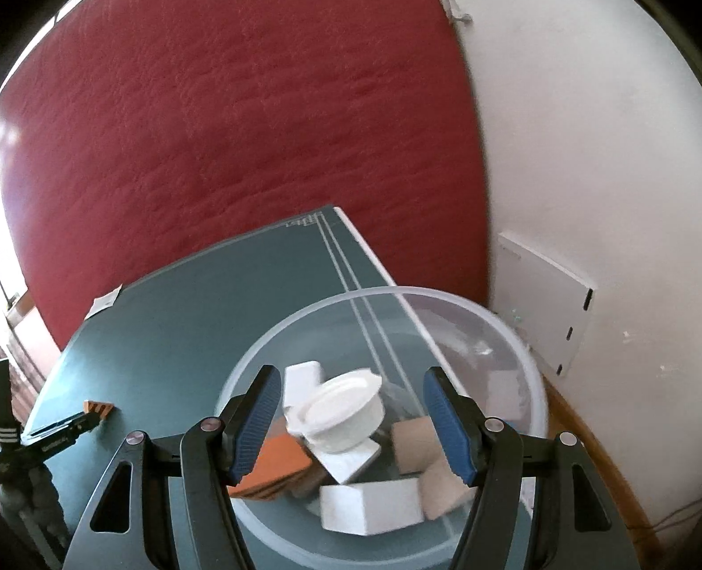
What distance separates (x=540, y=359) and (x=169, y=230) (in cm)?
113.9

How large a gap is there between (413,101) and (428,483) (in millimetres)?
765

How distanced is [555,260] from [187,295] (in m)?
0.829

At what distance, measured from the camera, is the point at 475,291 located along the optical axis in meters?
0.885

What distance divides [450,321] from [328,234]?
0.320 meters

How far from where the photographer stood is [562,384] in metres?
0.592

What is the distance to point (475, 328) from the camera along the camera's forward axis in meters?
0.173

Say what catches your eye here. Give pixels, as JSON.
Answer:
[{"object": "clear bowl", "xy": [534, 375]}, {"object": "white lidded cup", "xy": [345, 415]}]

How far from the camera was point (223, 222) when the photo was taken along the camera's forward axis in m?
0.633

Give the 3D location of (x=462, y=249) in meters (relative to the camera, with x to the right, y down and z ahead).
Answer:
(0.345, -0.111, 0.804)

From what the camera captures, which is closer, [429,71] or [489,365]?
[489,365]

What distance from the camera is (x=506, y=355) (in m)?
0.144

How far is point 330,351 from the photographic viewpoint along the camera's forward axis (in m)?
0.222

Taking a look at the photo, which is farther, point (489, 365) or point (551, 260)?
point (551, 260)

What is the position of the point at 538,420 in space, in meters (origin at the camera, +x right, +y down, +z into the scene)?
(0.092, 0.065, 0.099)

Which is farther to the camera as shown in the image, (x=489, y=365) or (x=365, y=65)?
(x=365, y=65)

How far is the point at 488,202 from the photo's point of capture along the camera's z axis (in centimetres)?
75.4

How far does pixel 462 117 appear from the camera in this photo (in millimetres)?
626
